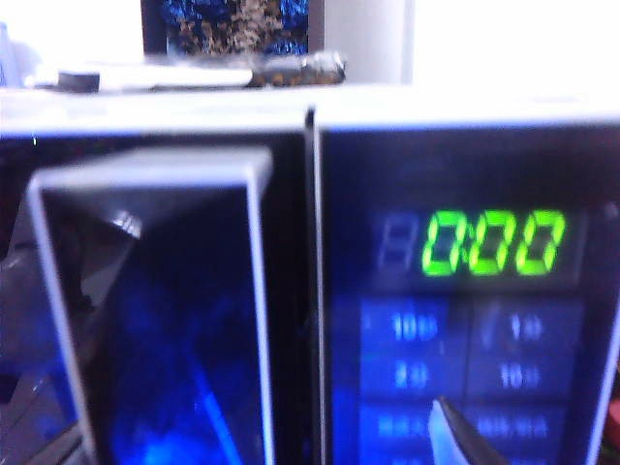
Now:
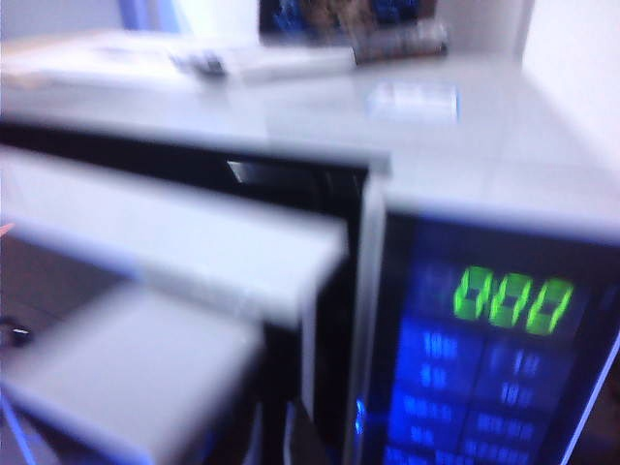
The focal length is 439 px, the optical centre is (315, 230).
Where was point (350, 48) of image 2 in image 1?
[246, 67]
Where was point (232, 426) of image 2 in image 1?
on the gripper
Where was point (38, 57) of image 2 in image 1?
out of view
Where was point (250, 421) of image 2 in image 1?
on the gripper
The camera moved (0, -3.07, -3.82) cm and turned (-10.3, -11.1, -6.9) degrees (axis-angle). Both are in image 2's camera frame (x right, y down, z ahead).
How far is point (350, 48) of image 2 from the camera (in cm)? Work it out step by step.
In image 1: (246, 67)
Lens distortion: small
With the camera's turn undone = (246, 67) rotated by (10.3, 11.1, 6.9) degrees = (356, -31)
Parallax in y = -31 - 48 = -79 px
Pixels from centre = -31 - 230 = -261 px
Depth = (focal length * move down - pixels from centre * move ahead) / parallax = (439 * (-3.07) - (-261) * (-3.82)) / (-79) = (-1347.73 - 997.02) / (-79) = -2344.75 / (-79) = 29.7 cm
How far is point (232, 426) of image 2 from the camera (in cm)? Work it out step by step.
In image 1: it moves with the camera, so can't triangulate
Estimated depth: about 8.6 cm
